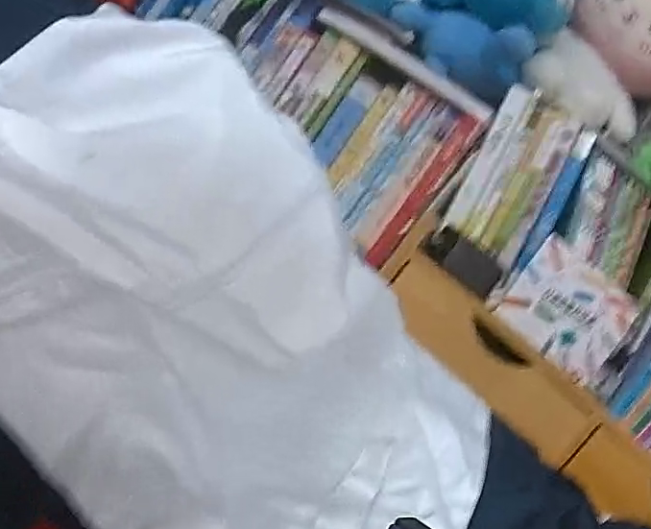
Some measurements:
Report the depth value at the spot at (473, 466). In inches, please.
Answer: about 14.1 inches
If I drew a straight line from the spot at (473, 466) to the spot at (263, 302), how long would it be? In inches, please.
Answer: about 6.1 inches
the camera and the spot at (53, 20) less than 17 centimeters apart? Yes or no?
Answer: no
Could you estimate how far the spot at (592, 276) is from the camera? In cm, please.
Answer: about 66.2 centimeters
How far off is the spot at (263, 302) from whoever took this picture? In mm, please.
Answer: about 423 millimeters
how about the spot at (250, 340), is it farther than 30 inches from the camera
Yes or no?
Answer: no
